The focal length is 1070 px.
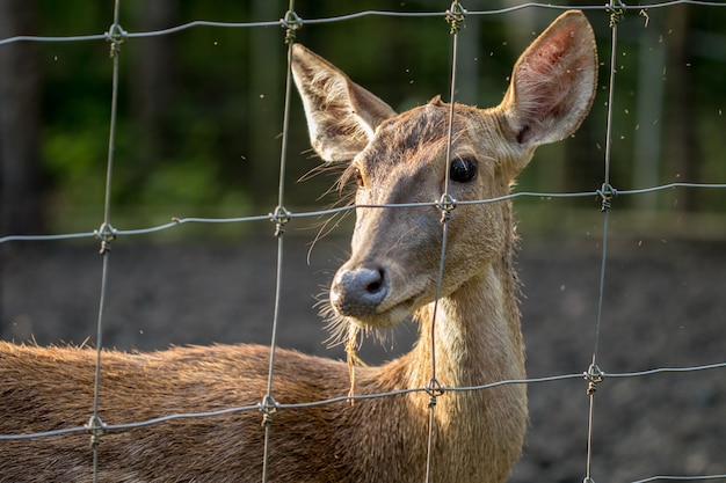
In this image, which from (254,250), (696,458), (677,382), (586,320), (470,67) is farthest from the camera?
(470,67)

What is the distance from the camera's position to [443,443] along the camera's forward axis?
3.75 meters

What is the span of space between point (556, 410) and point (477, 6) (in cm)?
945

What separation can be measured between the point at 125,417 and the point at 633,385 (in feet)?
13.4

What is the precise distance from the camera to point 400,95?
699 inches

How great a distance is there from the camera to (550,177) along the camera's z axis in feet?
49.4

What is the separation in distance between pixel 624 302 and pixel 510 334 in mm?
5376

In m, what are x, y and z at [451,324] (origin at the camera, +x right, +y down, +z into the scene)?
(0.32, 0.30, 3.84)

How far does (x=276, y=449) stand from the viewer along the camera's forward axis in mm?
3730

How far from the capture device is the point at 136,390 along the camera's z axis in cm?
378

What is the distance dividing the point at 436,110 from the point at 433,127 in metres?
0.12

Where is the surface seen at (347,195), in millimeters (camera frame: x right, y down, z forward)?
(-63, -185, 4258)

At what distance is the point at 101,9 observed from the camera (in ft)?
62.4

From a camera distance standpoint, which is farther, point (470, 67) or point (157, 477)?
point (470, 67)

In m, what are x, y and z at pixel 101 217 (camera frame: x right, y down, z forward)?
(-3.27, -0.30, 13.34)

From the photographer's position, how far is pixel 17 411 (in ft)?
11.9

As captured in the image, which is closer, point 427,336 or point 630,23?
point 427,336

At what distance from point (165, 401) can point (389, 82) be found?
15.3 meters

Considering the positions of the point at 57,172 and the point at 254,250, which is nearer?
the point at 254,250

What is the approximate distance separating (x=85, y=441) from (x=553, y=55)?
2141 millimetres

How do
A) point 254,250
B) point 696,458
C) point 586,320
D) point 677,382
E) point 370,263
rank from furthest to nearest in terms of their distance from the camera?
1. point 254,250
2. point 586,320
3. point 677,382
4. point 696,458
5. point 370,263

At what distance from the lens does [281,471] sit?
370 centimetres

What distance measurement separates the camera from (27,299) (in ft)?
29.8
